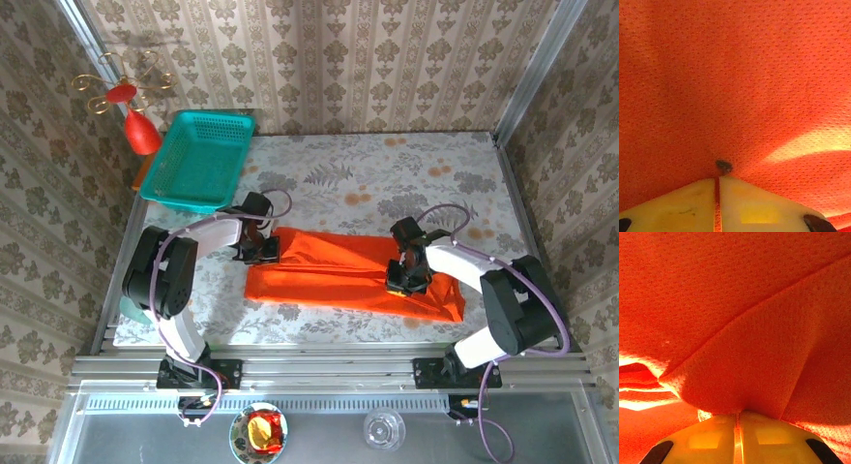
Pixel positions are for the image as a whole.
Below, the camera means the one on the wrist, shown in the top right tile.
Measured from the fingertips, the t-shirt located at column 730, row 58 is 2.0in away.
